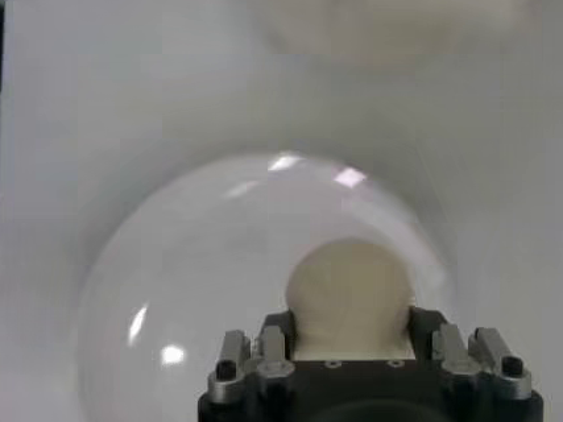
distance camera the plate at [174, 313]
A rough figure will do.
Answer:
About 37cm
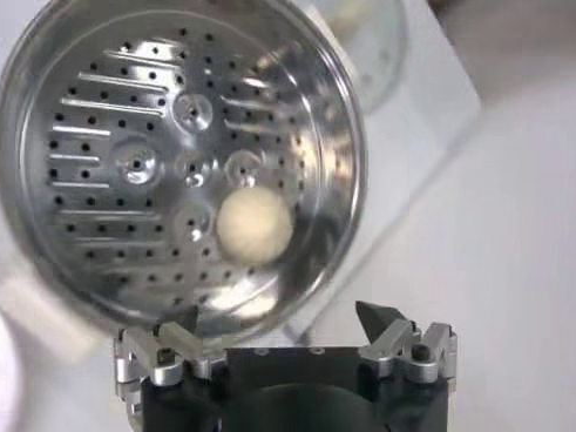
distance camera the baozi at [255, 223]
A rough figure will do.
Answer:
About 36cm
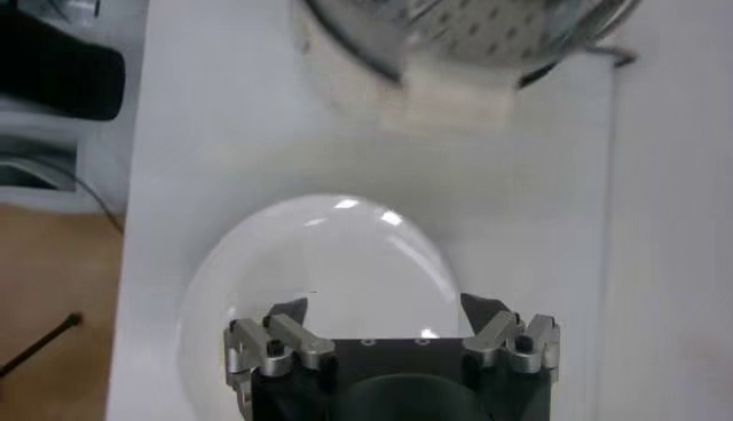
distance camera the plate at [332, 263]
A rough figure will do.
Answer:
About 43cm
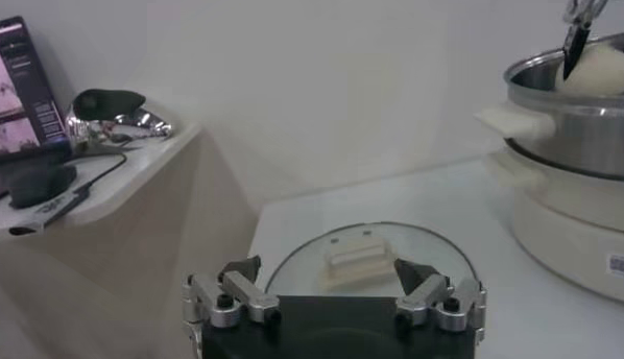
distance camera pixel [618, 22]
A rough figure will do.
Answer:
About 59cm
